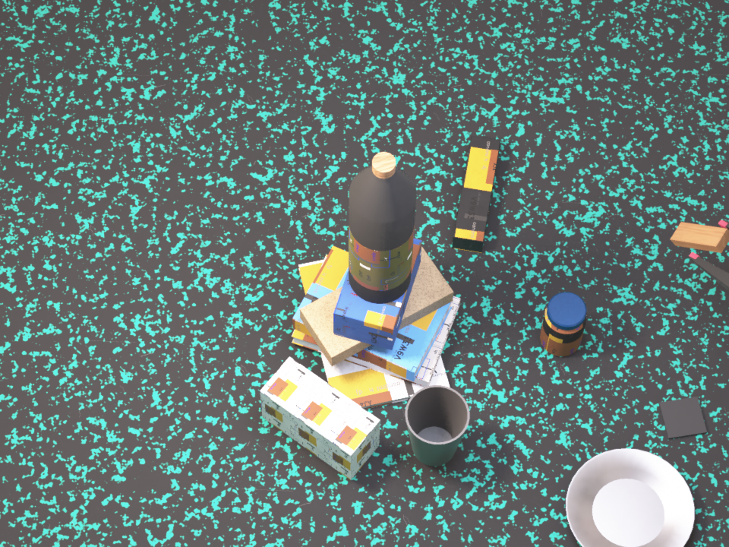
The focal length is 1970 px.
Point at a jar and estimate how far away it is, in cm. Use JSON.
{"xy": [563, 324], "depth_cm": 280.2}
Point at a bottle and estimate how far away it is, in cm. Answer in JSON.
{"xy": [381, 231], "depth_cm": 255.7}
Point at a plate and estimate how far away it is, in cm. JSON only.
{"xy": [629, 501], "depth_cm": 278.1}
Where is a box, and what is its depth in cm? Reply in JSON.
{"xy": [476, 194], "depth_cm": 297.4}
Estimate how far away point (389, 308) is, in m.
2.74
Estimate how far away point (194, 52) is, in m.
3.13
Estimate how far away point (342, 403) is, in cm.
274.9
